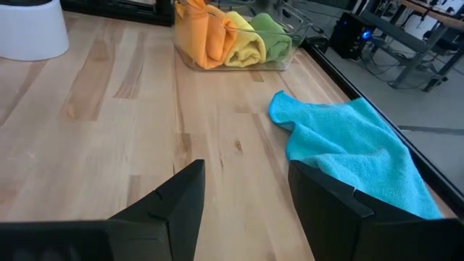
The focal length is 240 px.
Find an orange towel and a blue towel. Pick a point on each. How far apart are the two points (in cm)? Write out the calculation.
Orange towel: pixel (205, 29), depth ~ 38.0 cm
Blue towel: pixel (344, 141), depth ~ 35.7 cm
Gap across the image ~ 27.9 cm
Depth gap = 38.0 - 35.7 = 2.3 cm
Distance = sqrt(gap across the image**2 + depth gap**2) = sqrt(27.9**2 + 2.3**2) = 28.0 cm
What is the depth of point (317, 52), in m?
0.62
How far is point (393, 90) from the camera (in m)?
2.97
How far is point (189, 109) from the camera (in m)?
0.34
